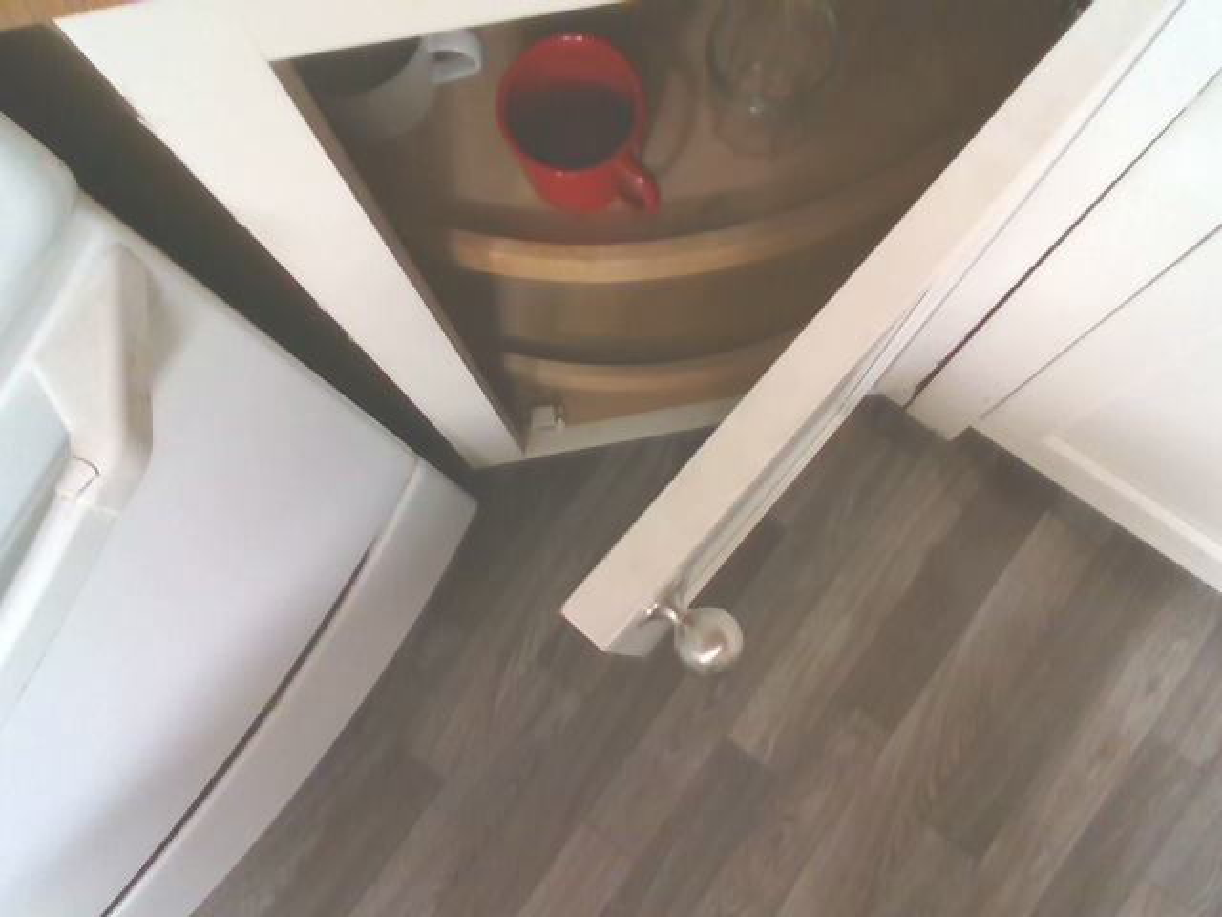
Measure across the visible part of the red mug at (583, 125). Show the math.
Real span ~ 9.1 cm
Edge pixels: (505, 137), (646, 116)
Span in the image = sqrt((646 - 505)**2 + (137 - 116)**2) = 143 px
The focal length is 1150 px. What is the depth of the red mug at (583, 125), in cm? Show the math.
Depth = focal length * real span / span in the image = 1150 * 9.1 / 143 = 73.2 cm
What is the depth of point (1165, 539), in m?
1.030
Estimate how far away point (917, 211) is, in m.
0.373
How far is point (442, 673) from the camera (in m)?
1.148
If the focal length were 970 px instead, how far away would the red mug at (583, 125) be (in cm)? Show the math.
Depth = focal length * real span / span in the image = 970 * 9.1 / 143 = 61.7 cm
